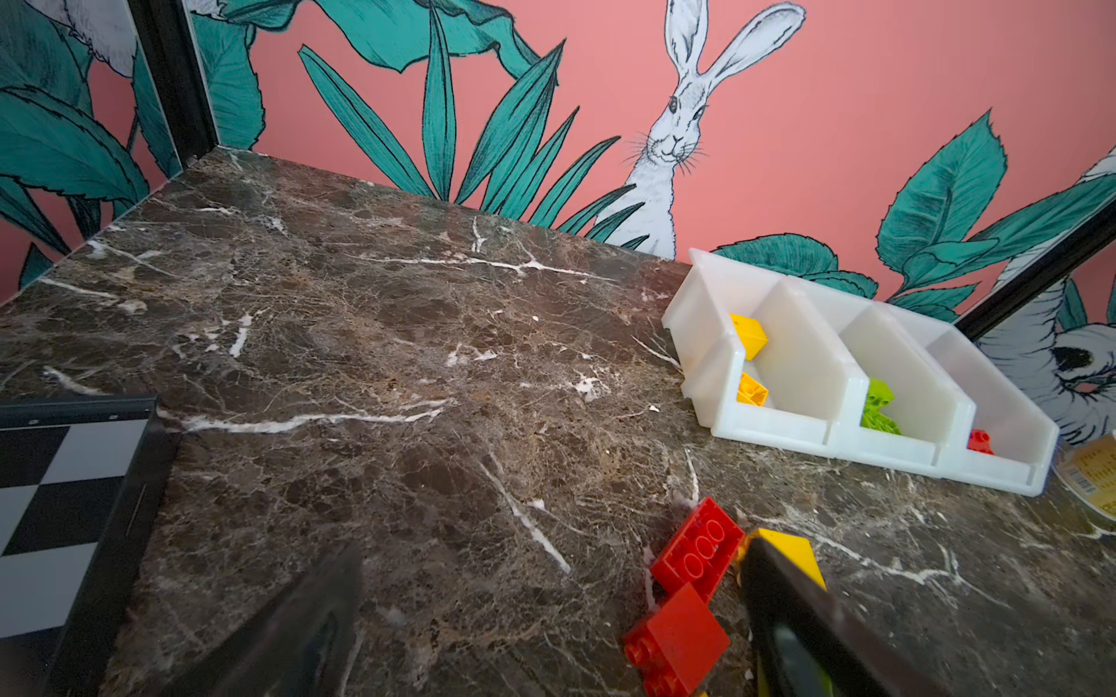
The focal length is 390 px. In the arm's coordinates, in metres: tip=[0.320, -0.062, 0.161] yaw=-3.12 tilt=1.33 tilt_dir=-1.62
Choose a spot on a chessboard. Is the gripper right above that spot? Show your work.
Chessboard: pixel (87, 451)
Going straight down, the gripper lands at: (458, 683)
Gap right in the picture ~ -0.184 m
Gap up in the picture ~ 0.062 m
Picture right, in the arm's axes = (cos(yaw), sin(yaw)) = (cos(-3.12), sin(-3.12)) = (-1.000, -0.022)
Picture up, in the arm's axes = (-sin(yaw), cos(yaw)) = (0.022, -1.000)
Move = gap right * picture right + gap up * picture up = -0.184 * (-1.000, -0.022) + 0.062 * (0.022, -1.000) = (0.185, -0.058) m
New position = tip + move = (0.320, -0.062) + (0.185, -0.058) = (0.505, -0.120) m
Length of the move = sqrt(0.185**2 + (-0.058)**2) = 0.194 m
Lined up (within 0.02 m)? 0.194 >= 0.02, so no
